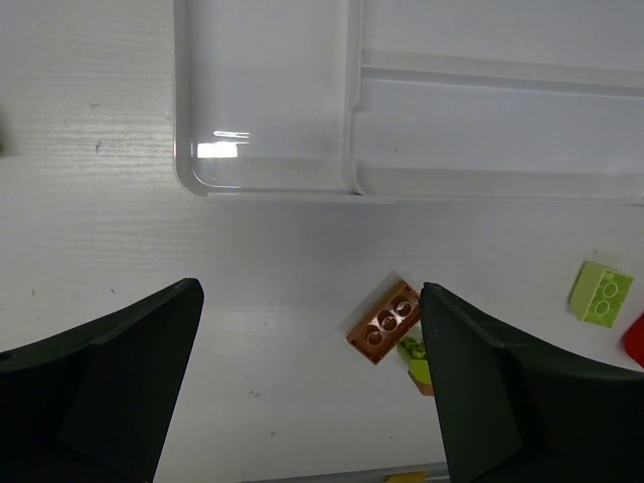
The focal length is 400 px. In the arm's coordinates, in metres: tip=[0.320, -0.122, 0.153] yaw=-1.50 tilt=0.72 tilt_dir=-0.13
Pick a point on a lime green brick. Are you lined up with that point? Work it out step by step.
Lime green brick: at (600, 292)
Spot straight below the gripper: (280, 233)
Offset right in the picture ≈ 0.257 m
Offset up in the picture ≈ -0.050 m
Picture right, in the arm's axes = (cos(yaw), sin(yaw)) = (cos(-1.50), sin(-1.50)) = (0.071, -0.997)
Picture up, in the arm's axes = (-sin(yaw), cos(yaw)) = (0.997, 0.071)
Move = offset right * picture right + offset up * picture up = 0.257 * (0.071, -0.997) + (-0.050) * (0.997, 0.071) = (-0.032, -0.260) m
Goal = tip + move = (0.320, -0.122) + (-0.032, -0.260) = (0.288, -0.382) m
Length of the move = sqrt((-0.032)^2 + (-0.260)^2) = 0.262 m
Lined up (within 0.02 m)? 0.262 >= 0.02, so no
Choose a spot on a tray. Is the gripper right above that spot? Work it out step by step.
Tray: at (354, 100)
Spot straight below the gripper: (280, 233)
Offset right in the picture ≈ 0.051 m
Offset up in the picture ≈ 0.093 m
Picture right, in the arm's axes = (cos(yaw), sin(yaw)) = (cos(-1.50), sin(-1.50)) = (0.071, -0.997)
Picture up, in the arm's axes = (-sin(yaw), cos(yaw)) = (0.997, 0.071)
Move = offset right * picture right + offset up * picture up = 0.051 * (0.071, -0.997) + 0.093 * (0.997, 0.071) = (0.096, -0.044) m
Goal = tip + move = (0.320, -0.122) + (0.096, -0.044) = (0.416, -0.166) m
Length of the move = sqrt(0.096^2 + (-0.044)^2) = 0.106 m
Lined up (within 0.02 m)? 0.106 >= 0.02, so no
